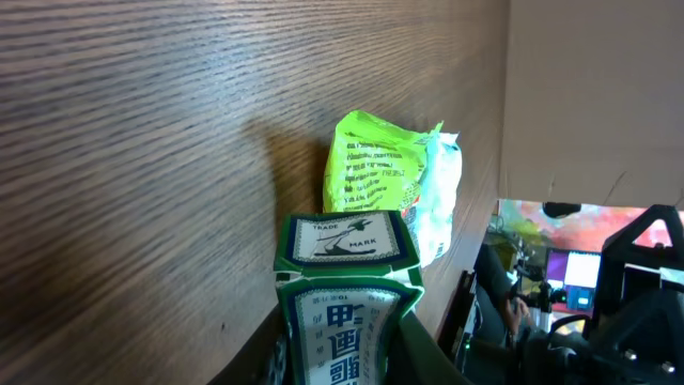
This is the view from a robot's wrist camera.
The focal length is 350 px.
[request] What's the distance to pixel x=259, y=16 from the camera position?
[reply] 13.2 cm
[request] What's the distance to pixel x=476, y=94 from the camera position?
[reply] 48.9 cm
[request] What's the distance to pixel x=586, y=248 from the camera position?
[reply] 189.1 cm
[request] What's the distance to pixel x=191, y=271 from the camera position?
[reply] 11.9 cm
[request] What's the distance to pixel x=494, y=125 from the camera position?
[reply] 67.0 cm
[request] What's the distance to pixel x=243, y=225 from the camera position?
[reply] 13.7 cm
